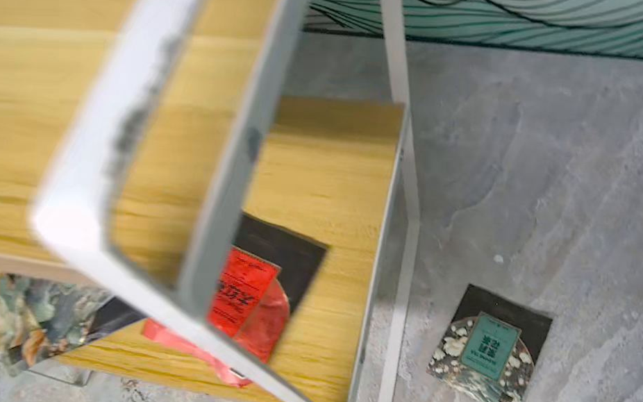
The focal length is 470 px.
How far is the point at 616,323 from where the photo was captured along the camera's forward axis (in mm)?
373

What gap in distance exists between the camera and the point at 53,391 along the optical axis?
439mm

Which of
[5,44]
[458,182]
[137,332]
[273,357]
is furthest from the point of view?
[458,182]

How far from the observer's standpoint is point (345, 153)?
31.2 cm

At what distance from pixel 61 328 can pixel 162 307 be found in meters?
0.231

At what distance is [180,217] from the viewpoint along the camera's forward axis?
96mm

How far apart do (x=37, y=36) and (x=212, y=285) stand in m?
0.078

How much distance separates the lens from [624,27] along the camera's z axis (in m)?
0.534

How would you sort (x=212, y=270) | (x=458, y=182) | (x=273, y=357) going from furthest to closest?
(x=458, y=182), (x=273, y=357), (x=212, y=270)

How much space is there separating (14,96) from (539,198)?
16.98 inches

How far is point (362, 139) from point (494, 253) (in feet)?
0.628

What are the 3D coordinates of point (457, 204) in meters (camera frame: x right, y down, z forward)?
(0.137, 0.005, 0.456)

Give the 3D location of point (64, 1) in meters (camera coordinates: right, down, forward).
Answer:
(-0.065, -0.046, 0.133)

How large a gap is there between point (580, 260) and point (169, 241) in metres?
0.411

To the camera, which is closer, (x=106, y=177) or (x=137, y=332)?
(x=106, y=177)

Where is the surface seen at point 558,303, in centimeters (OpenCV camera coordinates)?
(21.1, 8.5, 39.0)

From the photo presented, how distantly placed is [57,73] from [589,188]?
453mm

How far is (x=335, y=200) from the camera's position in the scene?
11.63 inches

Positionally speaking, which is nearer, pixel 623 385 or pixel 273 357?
pixel 273 357

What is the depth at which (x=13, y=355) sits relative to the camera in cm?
27.6

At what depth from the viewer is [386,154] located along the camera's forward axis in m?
0.307

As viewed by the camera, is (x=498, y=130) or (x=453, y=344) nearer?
(x=453, y=344)

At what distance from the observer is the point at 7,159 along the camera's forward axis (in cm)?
11.1
